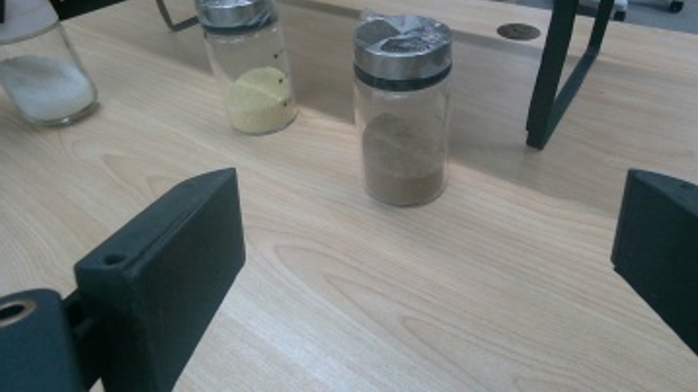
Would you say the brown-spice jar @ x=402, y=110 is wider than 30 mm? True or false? True.
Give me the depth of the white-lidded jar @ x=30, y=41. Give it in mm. Approx. 394 mm.
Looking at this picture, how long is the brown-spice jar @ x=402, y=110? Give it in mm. Approx. 136 mm.
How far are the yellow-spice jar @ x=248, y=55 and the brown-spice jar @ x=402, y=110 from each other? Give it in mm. Approx. 161 mm.
